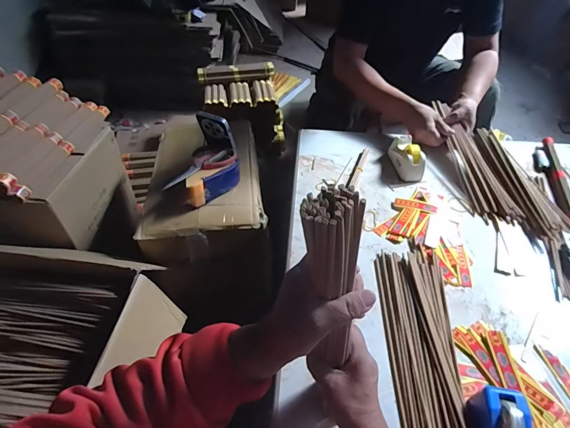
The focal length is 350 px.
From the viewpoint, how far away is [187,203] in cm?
75.9

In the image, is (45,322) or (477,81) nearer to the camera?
(45,322)

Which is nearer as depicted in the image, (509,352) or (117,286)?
(509,352)

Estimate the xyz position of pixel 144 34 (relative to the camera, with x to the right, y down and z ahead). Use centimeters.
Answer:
(-63.4, -80.8, 159.8)

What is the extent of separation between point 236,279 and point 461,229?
0.511 m

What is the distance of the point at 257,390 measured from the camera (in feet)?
1.088

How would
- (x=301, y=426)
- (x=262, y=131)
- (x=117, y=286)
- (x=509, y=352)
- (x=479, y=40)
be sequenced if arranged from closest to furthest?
(x=301, y=426) < (x=509, y=352) < (x=117, y=286) < (x=479, y=40) < (x=262, y=131)

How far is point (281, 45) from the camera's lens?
7.425 ft

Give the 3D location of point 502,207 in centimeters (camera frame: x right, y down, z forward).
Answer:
(45.7, -1.3, 71.9)

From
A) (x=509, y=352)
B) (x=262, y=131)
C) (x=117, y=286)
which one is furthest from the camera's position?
(x=262, y=131)

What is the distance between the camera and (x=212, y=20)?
1.616 m

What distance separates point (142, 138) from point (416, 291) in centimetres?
143.8

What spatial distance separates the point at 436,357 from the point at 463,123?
0.615 meters

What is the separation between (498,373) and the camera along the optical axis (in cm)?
49.3

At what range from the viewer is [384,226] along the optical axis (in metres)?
0.698

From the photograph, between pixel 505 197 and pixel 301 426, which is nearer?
pixel 301 426

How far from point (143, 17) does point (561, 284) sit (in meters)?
1.782

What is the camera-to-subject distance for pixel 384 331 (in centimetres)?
54.7

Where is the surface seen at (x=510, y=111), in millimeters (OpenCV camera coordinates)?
(1165, -530, 1769)

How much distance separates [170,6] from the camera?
4.966 ft

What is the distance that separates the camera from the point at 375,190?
0.779 m

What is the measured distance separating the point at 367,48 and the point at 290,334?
0.906m

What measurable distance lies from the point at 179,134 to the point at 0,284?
1.651 ft
